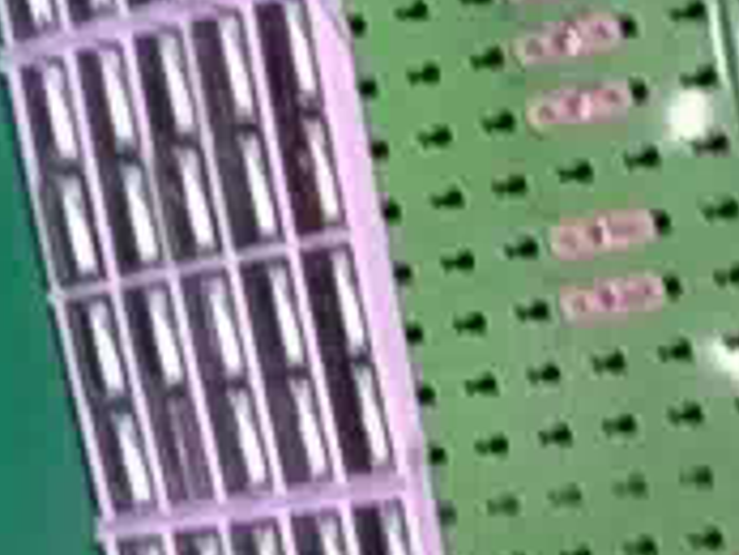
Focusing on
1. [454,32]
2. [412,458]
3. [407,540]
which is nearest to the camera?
[407,540]

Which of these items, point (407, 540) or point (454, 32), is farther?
point (454, 32)

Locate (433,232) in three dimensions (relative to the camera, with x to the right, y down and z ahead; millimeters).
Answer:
(49, -34, 746)

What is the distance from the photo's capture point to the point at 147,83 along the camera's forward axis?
614mm

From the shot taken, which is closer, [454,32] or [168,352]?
[168,352]

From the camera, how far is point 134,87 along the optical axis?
61.5cm

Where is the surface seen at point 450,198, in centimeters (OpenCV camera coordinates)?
(6.3, -6.2, 75.2)

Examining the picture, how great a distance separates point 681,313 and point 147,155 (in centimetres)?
41.4

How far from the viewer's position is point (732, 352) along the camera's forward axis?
0.716 m

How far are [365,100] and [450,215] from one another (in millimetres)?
114

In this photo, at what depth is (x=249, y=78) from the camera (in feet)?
1.974

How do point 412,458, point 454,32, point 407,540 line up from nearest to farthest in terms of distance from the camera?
point 407,540 → point 412,458 → point 454,32

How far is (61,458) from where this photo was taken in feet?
1.945

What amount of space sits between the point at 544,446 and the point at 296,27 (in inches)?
14.55

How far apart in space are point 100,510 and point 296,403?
158 millimetres

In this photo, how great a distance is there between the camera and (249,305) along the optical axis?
60.4 centimetres

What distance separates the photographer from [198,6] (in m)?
0.611

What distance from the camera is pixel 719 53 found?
2.362 ft

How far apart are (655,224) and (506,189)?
0.116 m

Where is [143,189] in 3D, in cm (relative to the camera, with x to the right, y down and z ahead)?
(-15.1, -5.8, 61.2)

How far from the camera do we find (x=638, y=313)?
2.379 feet

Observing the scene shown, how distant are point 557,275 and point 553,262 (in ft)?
0.034

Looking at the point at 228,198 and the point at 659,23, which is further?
the point at 659,23
